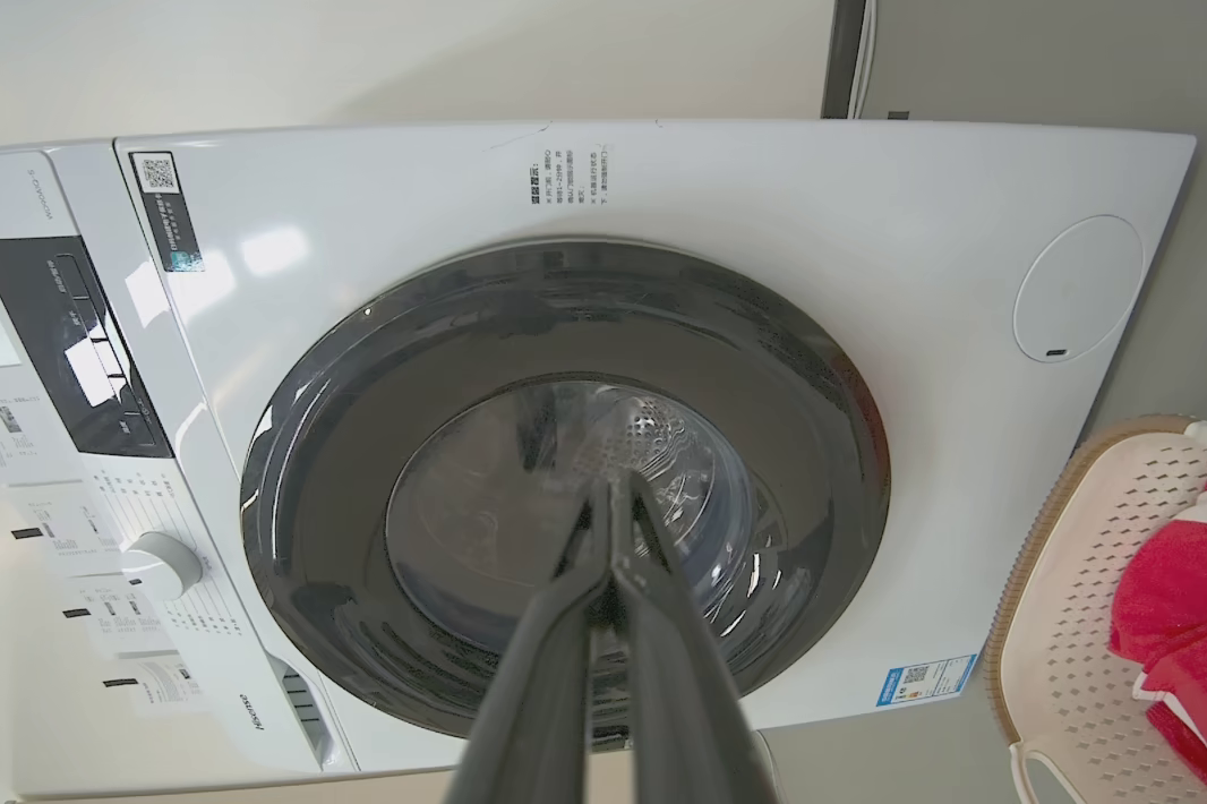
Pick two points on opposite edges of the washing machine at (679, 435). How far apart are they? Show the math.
Real span: about 85.4 cm
Endpoints: (79, 461), (1084, 419)
Span in the image = sqrt((1084 - 79)^2 + (461 - 419)^2) = 1006 px
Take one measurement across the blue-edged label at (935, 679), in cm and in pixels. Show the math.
Real span: about 10.7 cm
Endpoints: (881, 689), (970, 673)
Span in the image = sqrt((970 - 881)^2 + (689 - 673)^2) = 90 px
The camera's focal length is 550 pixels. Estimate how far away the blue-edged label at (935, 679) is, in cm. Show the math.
Depth = focal length * real span / span in the image = 550 * 10.7 / 90 = 65.4 cm
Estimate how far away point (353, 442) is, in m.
0.38
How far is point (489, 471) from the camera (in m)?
0.47
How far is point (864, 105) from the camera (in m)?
0.83
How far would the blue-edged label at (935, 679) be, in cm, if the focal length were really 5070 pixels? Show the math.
Depth = focal length * real span / span in the image = 5070 * 10.7 / 90 = 602.8 cm
